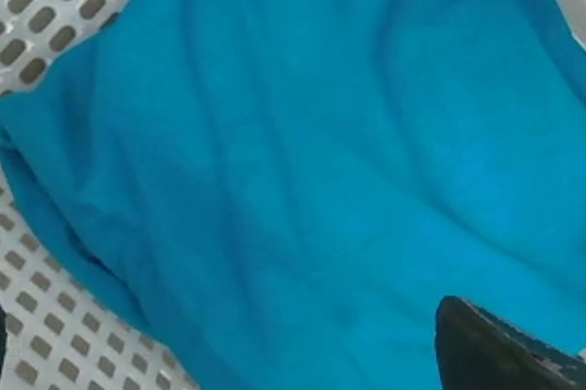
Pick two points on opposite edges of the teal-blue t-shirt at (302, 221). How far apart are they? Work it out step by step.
Physical size: about 18.3 cm
Endpoints: (159, 339), (559, 11)
Size in pixels = sqrt((559 - 159)^2 + (339 - 11)^2) = 517 px
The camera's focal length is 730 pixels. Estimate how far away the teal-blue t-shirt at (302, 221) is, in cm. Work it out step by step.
Depth = focal length * physical size / size in pixels = 730 * 18.3 / 517 = 25.8 cm
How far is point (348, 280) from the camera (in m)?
0.235
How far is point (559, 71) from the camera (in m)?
0.254
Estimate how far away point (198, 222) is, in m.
0.232
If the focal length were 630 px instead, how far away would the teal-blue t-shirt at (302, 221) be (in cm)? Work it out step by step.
Depth = focal length * physical size / size in pixels = 630 * 18.3 / 517 = 22.3 cm
